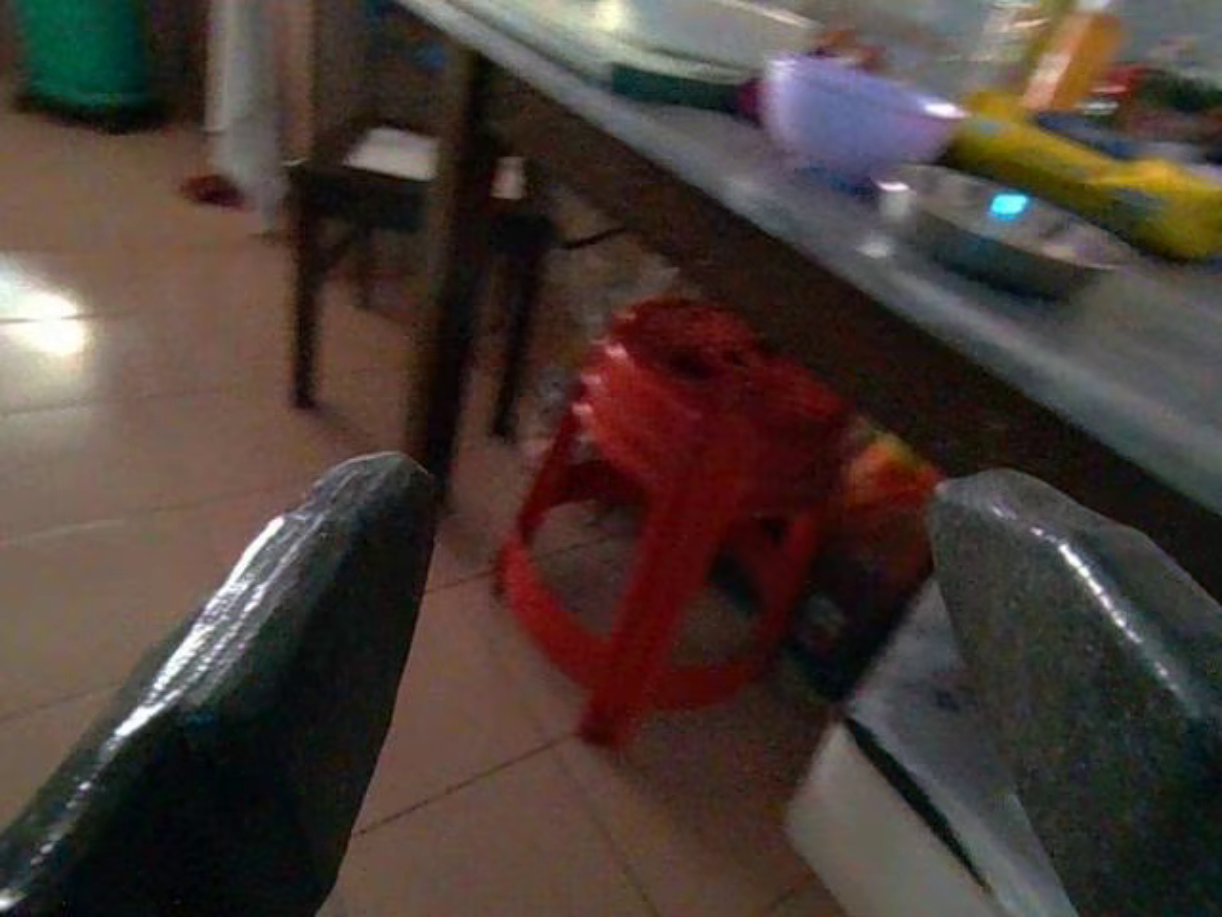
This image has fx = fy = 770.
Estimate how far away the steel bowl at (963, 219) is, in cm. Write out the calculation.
Real span ≈ 13.7 cm
Edges: (877, 184), (1098, 276)
Span in pixels = sqrt((1098 - 877)^2 + (276 - 184)^2) = 239 px
Distance = focal length * real span / span in pixels = 770 * 13.7 / 239 = 44.1 cm
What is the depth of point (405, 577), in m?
0.089
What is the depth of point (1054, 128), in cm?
68.4
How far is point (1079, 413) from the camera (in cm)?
35.5
